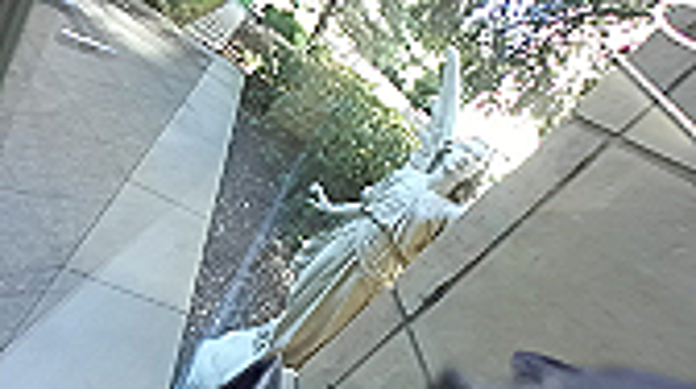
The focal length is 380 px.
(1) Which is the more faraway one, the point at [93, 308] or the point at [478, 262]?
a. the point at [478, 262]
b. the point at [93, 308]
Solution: b.
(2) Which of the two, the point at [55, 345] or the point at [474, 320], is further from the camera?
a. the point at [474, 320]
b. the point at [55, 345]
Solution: b.
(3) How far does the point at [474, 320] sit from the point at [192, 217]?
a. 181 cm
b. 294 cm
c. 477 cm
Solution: a.
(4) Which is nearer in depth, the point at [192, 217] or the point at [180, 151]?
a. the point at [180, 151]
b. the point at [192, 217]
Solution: b.
